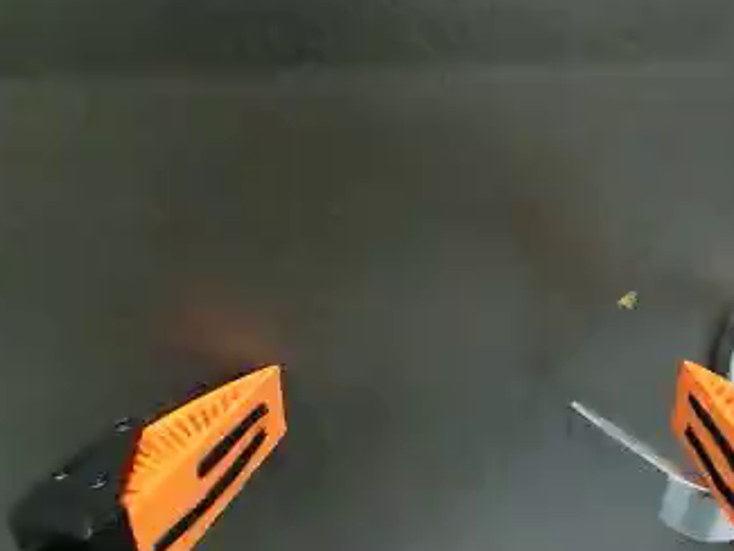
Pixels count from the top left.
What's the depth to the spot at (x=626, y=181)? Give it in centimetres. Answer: 16.2
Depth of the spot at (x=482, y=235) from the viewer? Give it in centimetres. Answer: 16.4
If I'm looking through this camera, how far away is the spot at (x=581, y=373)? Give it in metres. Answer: 0.198
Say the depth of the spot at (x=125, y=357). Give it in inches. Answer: 6.6
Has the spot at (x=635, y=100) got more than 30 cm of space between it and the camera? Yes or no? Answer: No.
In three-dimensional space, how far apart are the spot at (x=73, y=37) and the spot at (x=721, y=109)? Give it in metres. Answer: 0.178
